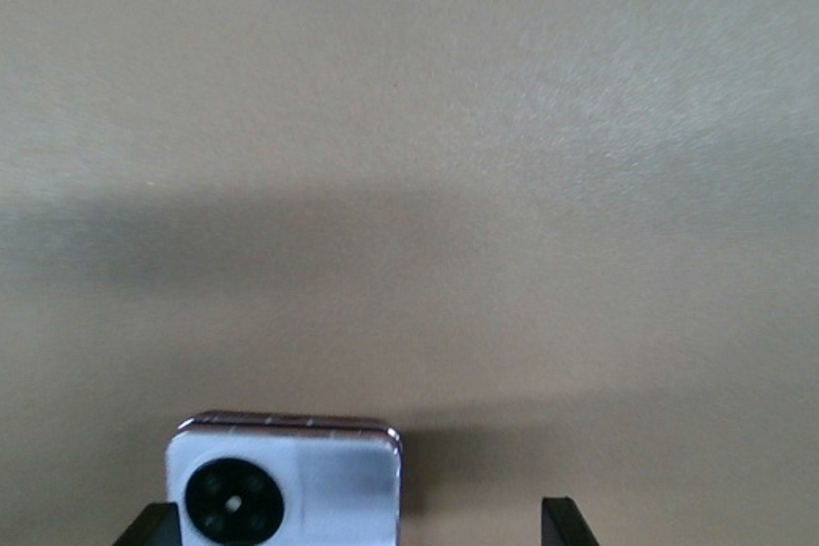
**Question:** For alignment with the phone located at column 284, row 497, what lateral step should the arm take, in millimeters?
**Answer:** About 26 millimeters to the left, I think.

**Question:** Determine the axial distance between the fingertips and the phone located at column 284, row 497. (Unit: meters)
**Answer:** 0.027 meters along the approach axis.

